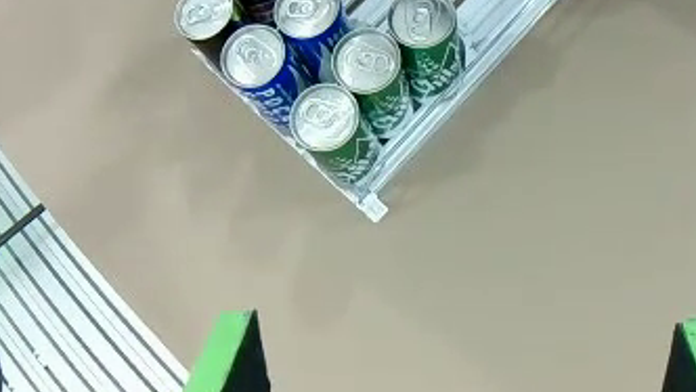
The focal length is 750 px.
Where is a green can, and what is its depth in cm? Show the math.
Location: (424, 22)
Edge pixels: (400, 52), (458, 33)
Apparent size = √((458 - 400)² + (52 - 33)²) = 61 px
Actual size ≈ 4.6 cm
Depth = focal length · actual size / apparent size = 750 · 4.6 / 61 = 56.6 cm
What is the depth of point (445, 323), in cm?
62.6
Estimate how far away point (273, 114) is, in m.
0.627
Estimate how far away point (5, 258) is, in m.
0.809
